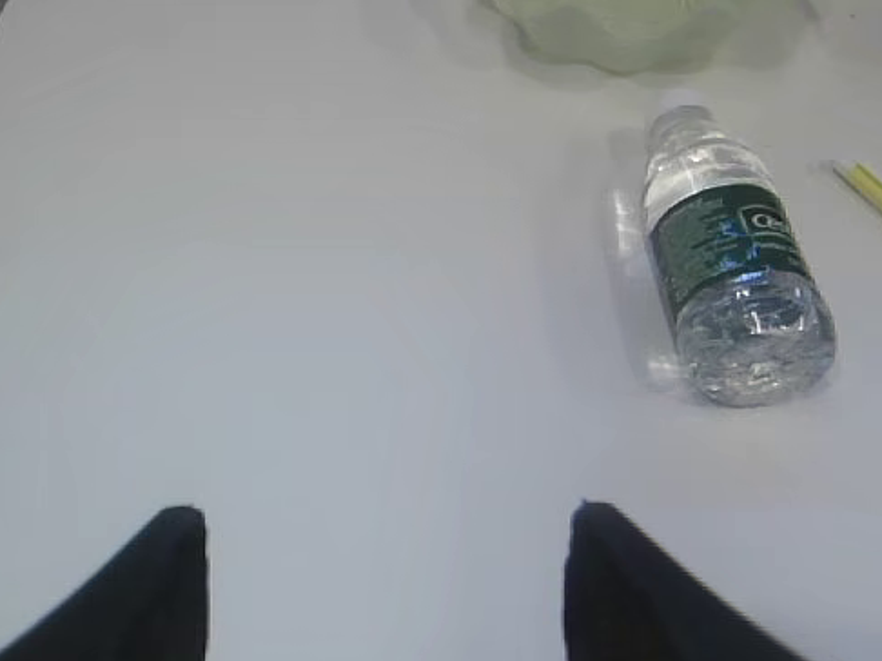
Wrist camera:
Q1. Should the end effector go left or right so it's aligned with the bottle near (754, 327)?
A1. Right.

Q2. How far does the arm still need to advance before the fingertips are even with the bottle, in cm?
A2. 23.6cm.

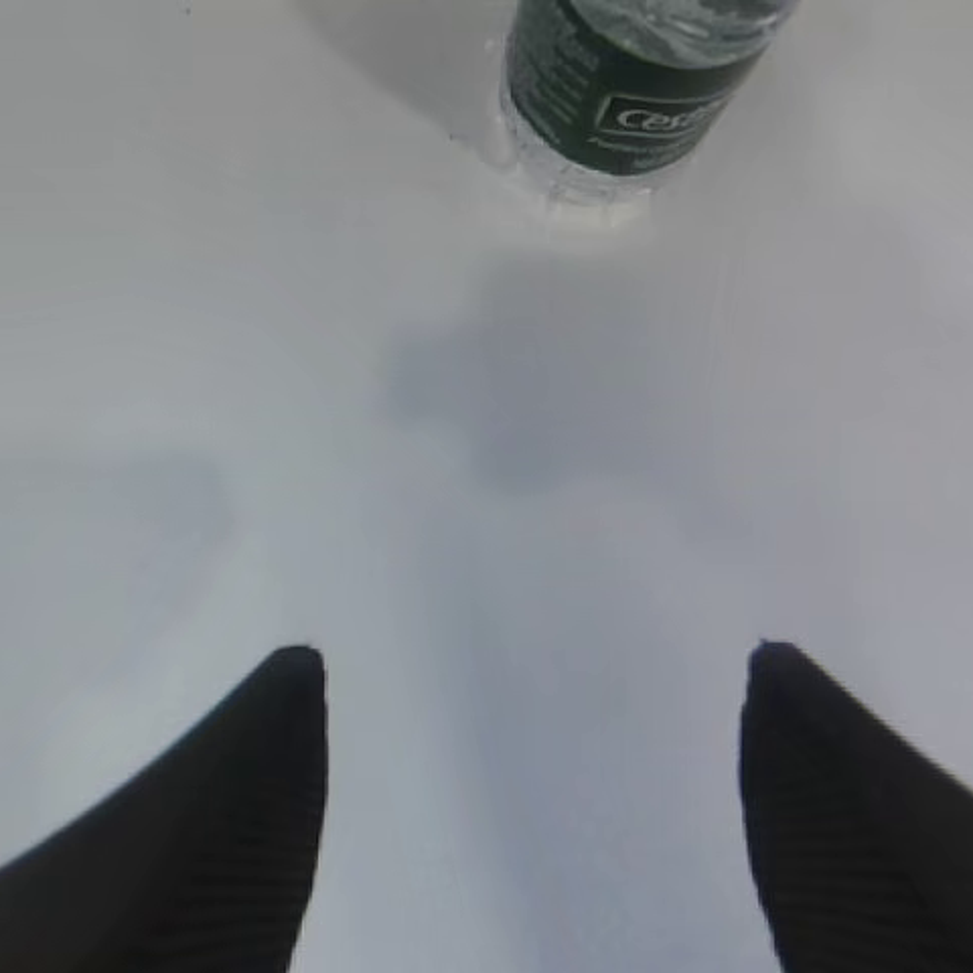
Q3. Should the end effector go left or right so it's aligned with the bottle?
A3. Right.

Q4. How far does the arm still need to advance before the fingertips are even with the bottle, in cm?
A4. 10.7cm.

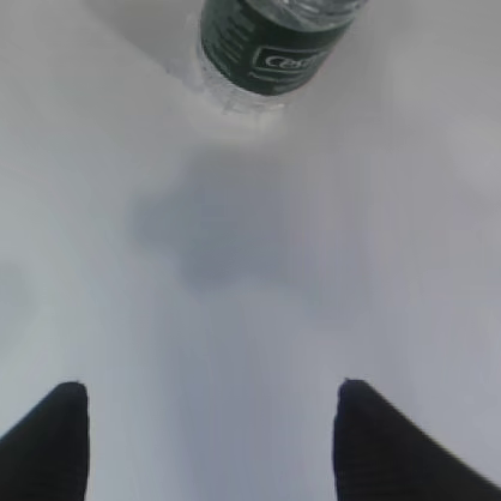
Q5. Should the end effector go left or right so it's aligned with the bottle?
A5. Right.

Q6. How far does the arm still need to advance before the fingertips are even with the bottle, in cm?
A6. 11.4cm.

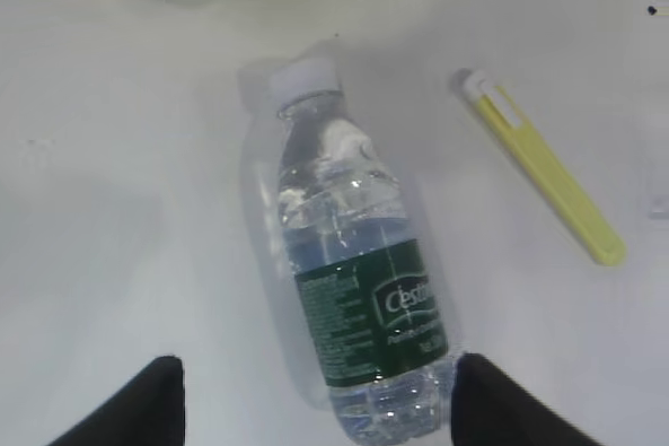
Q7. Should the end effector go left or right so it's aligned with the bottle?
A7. Right.

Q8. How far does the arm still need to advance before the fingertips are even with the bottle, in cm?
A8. 12.0cm.

